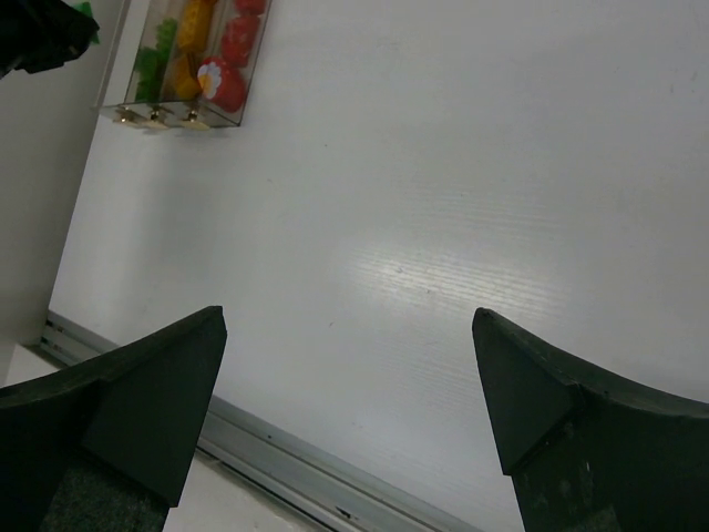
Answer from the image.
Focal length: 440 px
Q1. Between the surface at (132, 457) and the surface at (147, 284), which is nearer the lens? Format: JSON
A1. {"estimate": "surface at (132, 457)"}

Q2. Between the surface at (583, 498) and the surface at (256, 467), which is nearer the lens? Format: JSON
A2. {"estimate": "surface at (583, 498)"}

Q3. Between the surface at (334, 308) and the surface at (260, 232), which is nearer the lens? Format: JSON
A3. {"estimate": "surface at (334, 308)"}

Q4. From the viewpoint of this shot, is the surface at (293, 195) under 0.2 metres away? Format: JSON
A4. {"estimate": false}

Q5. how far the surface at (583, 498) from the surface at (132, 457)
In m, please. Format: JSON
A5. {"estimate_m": 0.089}

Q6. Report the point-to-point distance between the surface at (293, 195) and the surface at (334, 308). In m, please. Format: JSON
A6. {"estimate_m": 0.131}

